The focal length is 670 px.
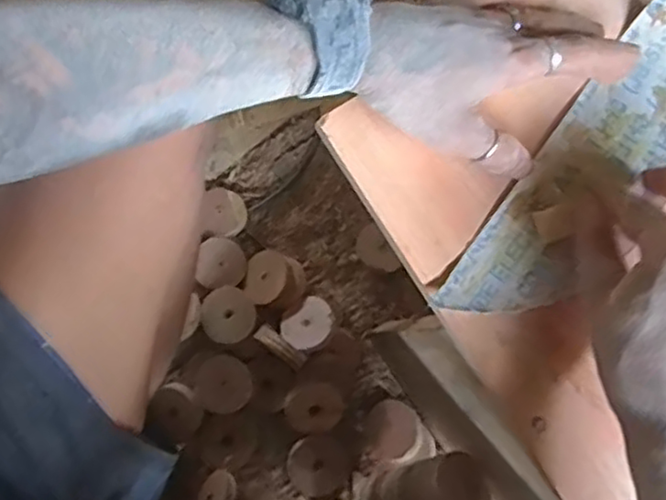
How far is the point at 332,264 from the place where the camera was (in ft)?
2.22

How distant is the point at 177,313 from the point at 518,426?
0.23 metres

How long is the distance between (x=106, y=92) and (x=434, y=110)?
6.18 inches

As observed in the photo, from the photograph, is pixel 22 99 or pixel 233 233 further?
pixel 233 233

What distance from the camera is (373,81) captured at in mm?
318

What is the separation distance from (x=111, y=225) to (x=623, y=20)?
32.9 centimetres

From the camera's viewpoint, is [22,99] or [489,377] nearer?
[22,99]

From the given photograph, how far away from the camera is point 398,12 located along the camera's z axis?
1.048 feet

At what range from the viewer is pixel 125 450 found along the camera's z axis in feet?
1.44

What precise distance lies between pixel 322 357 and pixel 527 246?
1.019 ft

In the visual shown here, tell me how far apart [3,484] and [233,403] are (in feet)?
0.82

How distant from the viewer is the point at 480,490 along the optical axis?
20.27 inches

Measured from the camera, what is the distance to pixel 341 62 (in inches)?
11.82

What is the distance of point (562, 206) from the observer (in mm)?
368

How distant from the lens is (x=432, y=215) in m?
0.37

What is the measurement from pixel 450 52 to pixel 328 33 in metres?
0.07

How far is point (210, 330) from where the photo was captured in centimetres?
63.1

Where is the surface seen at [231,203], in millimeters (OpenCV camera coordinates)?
(-105, -50, 675)

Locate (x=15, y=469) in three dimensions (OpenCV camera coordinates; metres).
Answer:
(-0.186, 0.125, 0.396)

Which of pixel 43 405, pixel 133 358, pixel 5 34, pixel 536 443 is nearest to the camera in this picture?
pixel 5 34

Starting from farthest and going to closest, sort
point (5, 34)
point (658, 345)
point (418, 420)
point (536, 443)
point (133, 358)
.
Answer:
1. point (418, 420)
2. point (133, 358)
3. point (536, 443)
4. point (658, 345)
5. point (5, 34)

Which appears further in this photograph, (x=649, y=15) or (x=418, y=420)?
(x=418, y=420)

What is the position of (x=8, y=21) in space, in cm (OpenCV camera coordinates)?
(-12.2, -8.6, 23.6)
